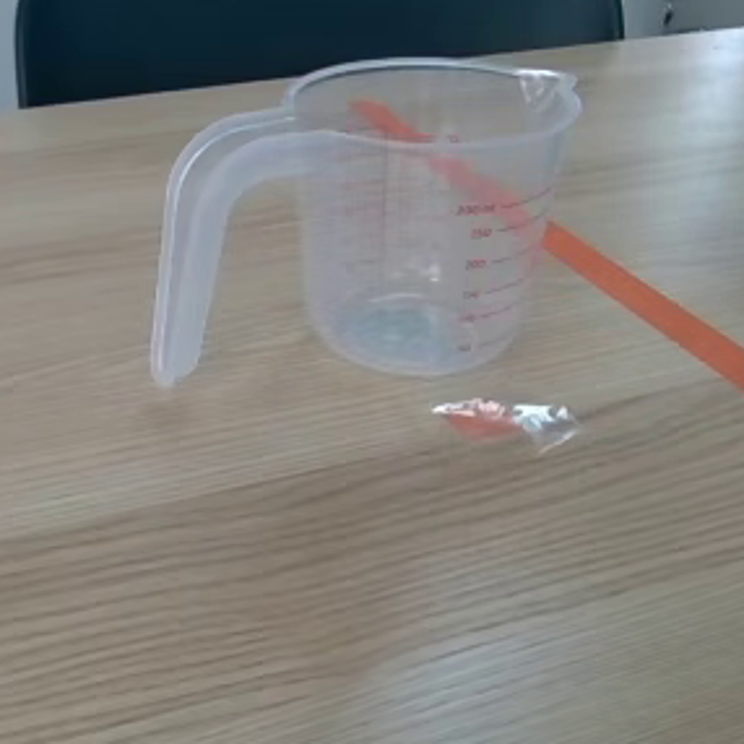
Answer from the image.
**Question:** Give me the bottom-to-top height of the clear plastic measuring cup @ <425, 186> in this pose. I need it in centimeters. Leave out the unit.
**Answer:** 9

